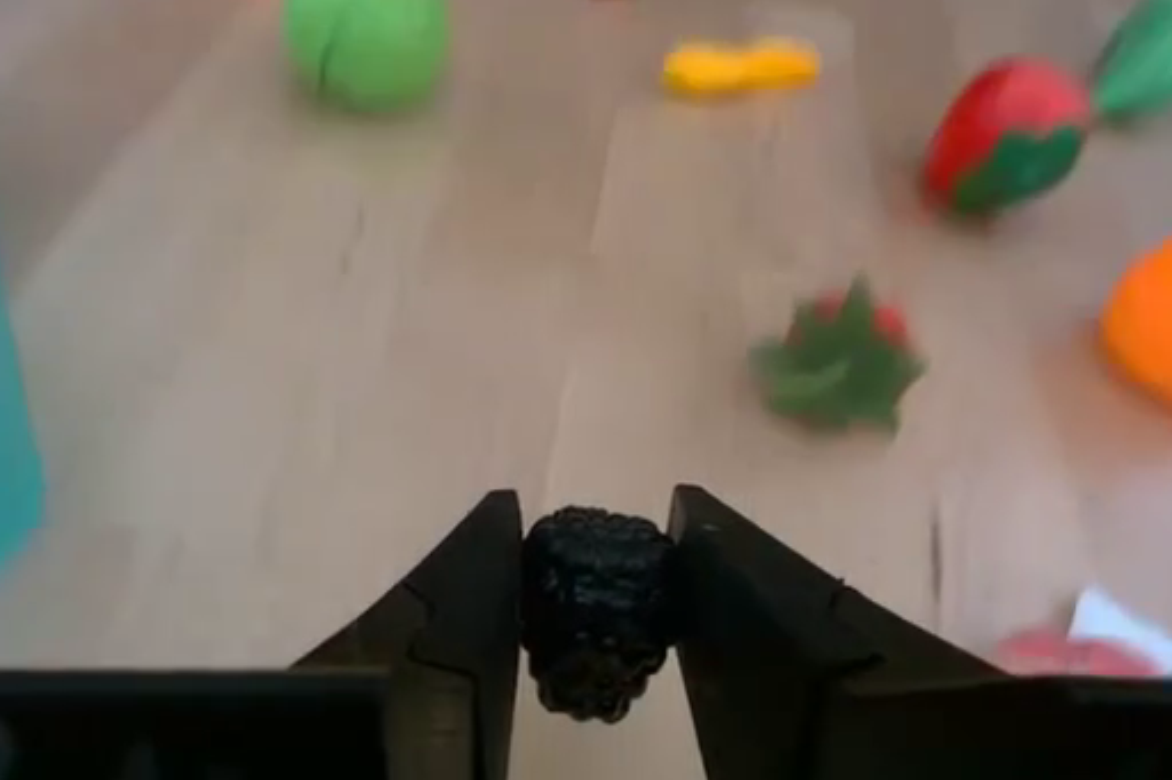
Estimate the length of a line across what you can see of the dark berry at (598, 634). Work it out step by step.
Physical size: about 2.5 cm
Endpoints: (595, 718), (603, 508)
Size in pixels = sqrt((603 - 595)^2 + (718 - 508)^2) = 210 px
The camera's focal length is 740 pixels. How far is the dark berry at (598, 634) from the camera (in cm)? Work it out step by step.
Distance from the camera = focal length * physical size / size in pixels = 740 * 2.5 / 210 = 8.8 cm
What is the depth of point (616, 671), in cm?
8.5
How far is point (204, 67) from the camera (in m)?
0.235
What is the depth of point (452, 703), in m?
0.052
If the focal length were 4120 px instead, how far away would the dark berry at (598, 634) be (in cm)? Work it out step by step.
Distance from the camera = focal length * physical size / size in pixels = 4120 * 2.5 / 210 = 49.0 cm
